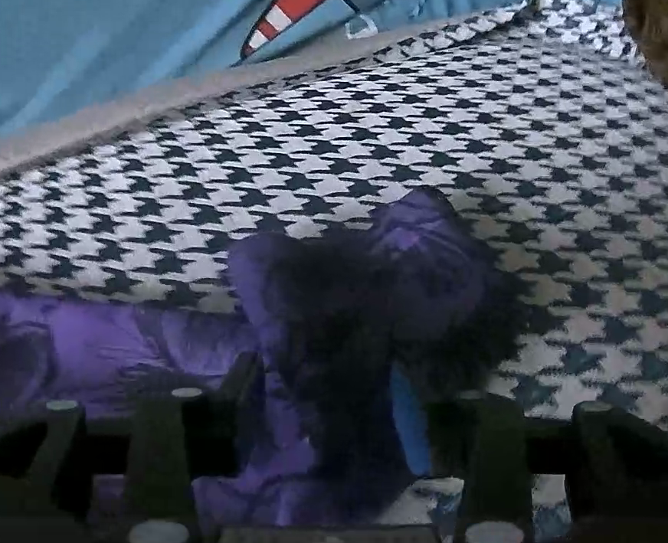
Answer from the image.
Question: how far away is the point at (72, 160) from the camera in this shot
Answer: The point at (72, 160) sits about 12.5 inches away.

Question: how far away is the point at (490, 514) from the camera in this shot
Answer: The point at (490, 514) sits about 2.5 inches away.

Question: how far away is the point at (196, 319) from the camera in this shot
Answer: The point at (196, 319) sits about 8.5 inches away.

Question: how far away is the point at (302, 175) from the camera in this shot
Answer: The point at (302, 175) sits about 11.5 inches away.

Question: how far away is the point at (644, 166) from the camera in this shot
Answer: The point at (644, 166) sits about 11.3 inches away.

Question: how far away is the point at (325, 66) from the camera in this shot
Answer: The point at (325, 66) sits about 15.1 inches away.

